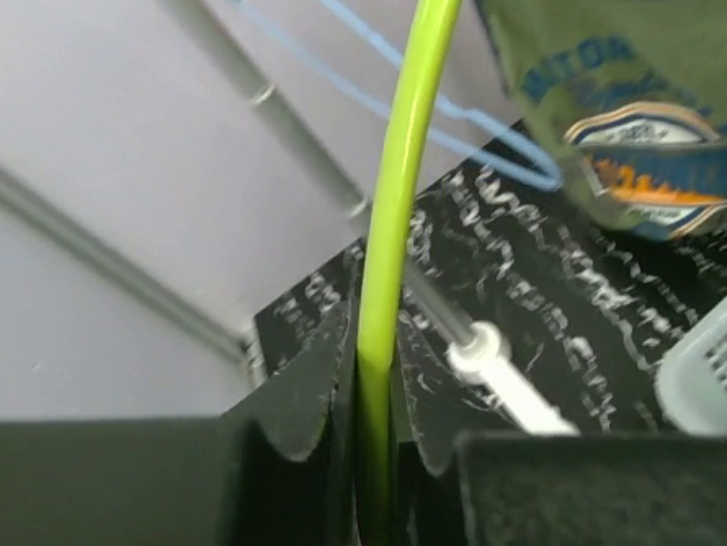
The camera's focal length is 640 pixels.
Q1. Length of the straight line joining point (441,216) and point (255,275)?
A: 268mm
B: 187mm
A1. A

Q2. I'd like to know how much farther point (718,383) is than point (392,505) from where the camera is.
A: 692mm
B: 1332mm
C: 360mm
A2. C

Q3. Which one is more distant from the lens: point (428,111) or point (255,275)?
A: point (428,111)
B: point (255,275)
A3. B

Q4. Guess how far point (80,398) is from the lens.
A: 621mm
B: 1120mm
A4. A

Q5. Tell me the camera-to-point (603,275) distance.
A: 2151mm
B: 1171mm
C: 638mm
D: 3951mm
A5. C

